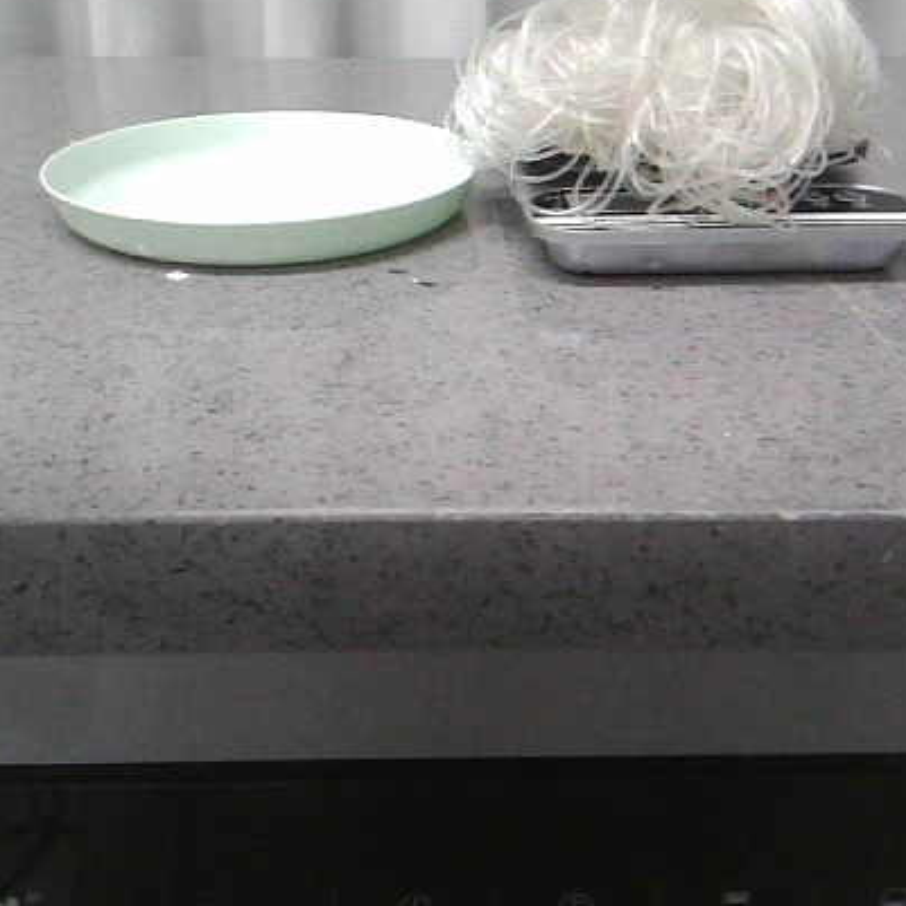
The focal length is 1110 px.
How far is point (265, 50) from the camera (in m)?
0.850
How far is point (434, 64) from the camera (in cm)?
85.2
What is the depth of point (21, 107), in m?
0.889
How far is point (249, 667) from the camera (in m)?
0.297
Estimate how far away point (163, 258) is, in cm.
40.2
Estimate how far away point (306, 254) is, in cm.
40.4
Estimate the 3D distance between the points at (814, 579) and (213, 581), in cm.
14.4
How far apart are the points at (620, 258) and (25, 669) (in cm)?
23.0
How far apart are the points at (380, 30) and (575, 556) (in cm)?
71.1
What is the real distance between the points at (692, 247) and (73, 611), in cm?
23.2
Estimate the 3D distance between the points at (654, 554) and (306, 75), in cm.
66.5
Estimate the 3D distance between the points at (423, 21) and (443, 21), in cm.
2.0
